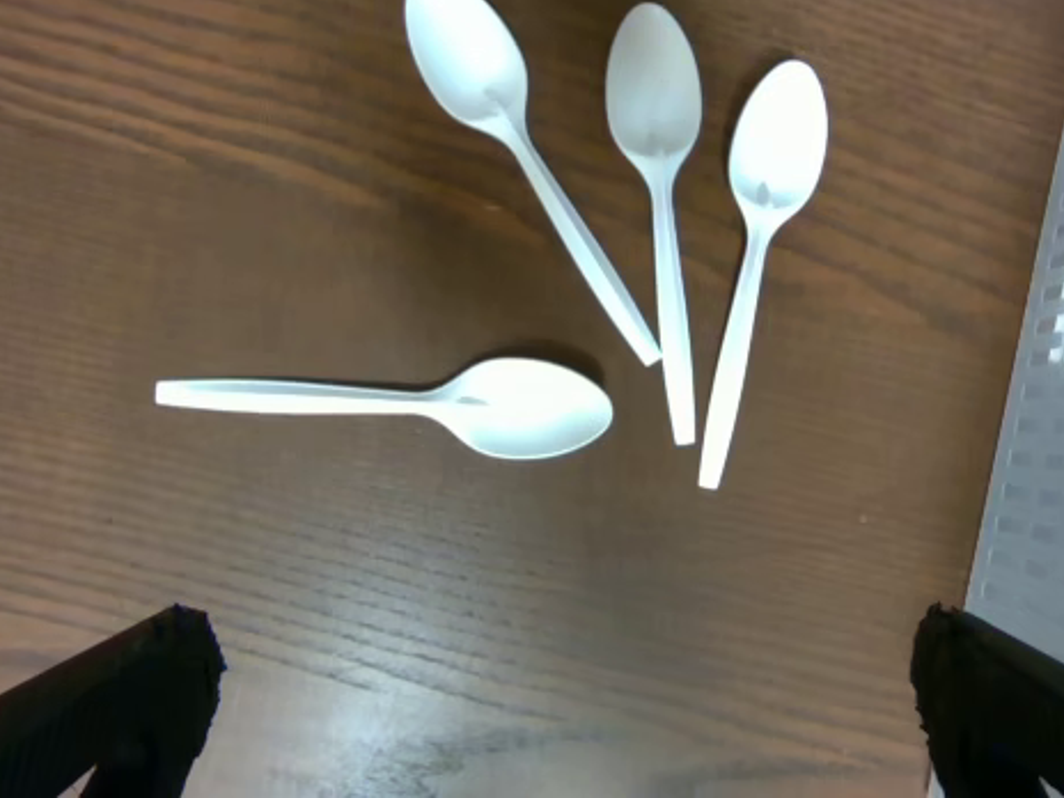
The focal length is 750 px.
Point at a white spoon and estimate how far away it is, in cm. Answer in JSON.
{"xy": [519, 407], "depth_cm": 28.1}
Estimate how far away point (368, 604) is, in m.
0.282
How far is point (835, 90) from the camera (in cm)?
30.5
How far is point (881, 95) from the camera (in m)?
0.307
